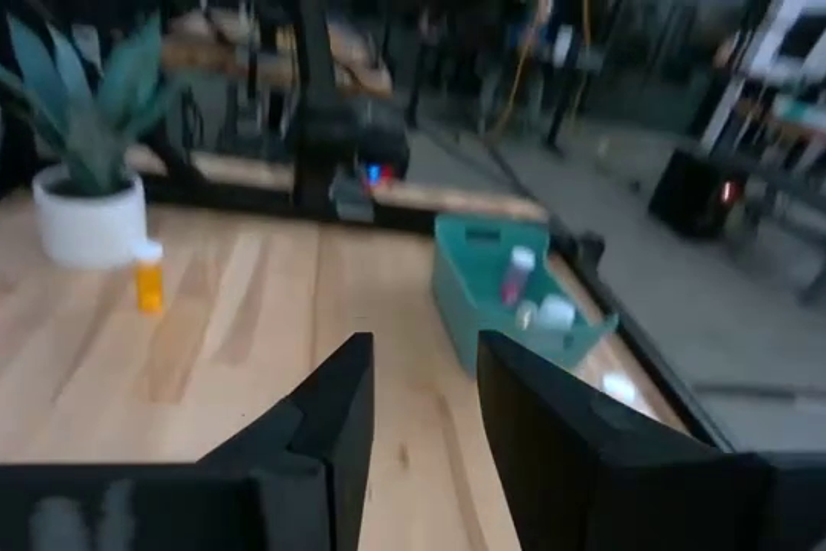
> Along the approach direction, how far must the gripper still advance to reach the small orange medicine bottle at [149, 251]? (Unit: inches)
13 in.
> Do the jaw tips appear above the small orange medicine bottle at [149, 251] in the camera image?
No.
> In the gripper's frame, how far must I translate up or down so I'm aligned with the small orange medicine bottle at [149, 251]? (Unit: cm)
The up/down move of the end effector in its own frame that lines it up with the small orange medicine bottle at [149, 251] is 8 cm down.
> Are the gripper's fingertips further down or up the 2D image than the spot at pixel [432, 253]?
In the 2D image, the gripper's fingertips appear further down.
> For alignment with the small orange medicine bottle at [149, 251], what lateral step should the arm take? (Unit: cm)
Roughly 22 cm to the left for the small orange medicine bottle at [149, 251].
